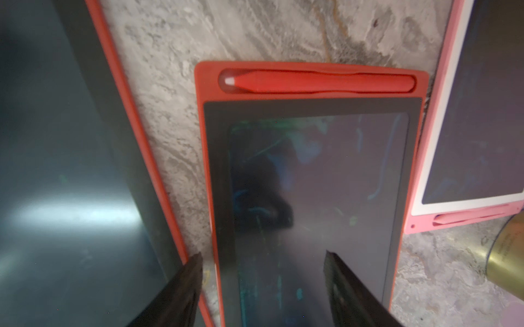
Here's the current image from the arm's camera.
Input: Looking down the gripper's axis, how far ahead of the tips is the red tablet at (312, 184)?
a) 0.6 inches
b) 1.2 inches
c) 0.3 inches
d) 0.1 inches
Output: b) 1.2 inches
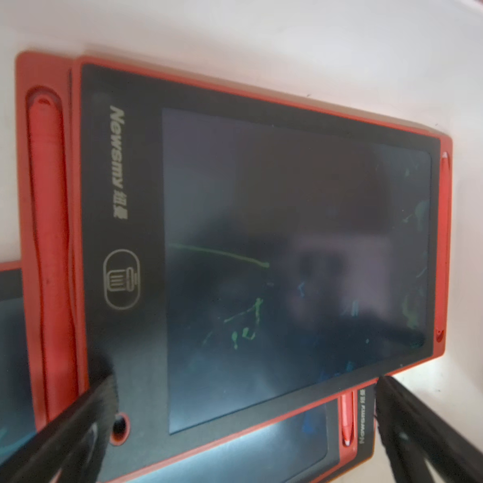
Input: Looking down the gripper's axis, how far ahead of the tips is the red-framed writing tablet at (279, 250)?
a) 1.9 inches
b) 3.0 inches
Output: a) 1.9 inches
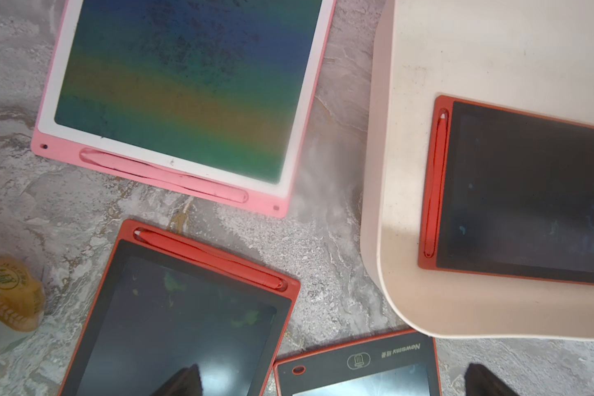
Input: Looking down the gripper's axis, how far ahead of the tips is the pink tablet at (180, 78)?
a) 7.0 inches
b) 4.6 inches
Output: a) 7.0 inches
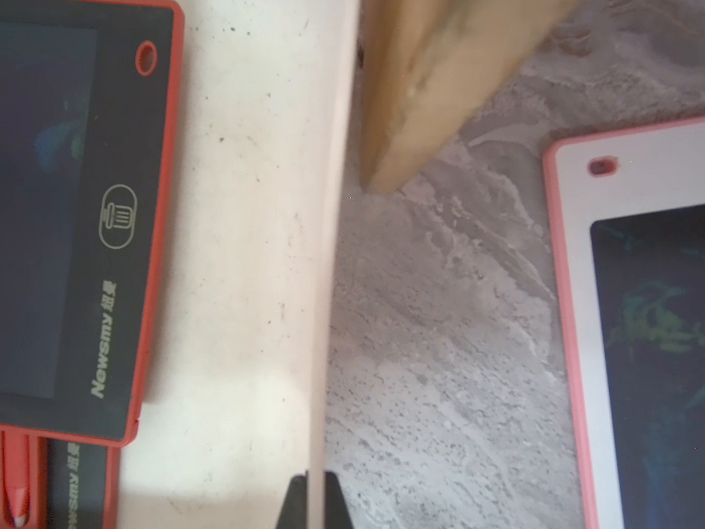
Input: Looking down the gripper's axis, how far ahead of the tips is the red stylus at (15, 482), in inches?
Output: 1.0 inches
